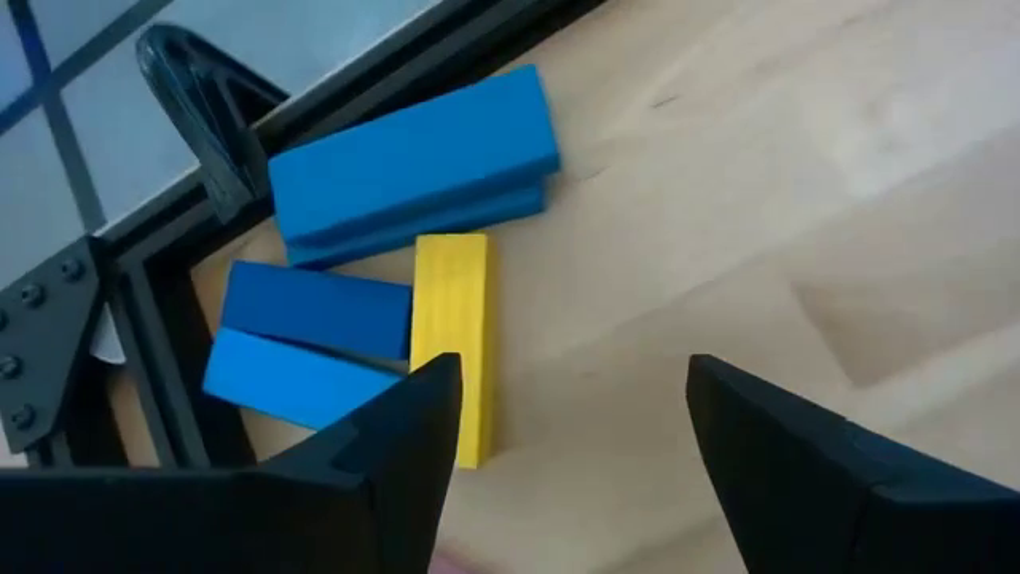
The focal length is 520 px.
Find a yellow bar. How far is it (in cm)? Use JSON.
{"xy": [450, 334], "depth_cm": 16.1}
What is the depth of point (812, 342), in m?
0.149
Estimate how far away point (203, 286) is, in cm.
20.1
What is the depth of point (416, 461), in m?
0.072
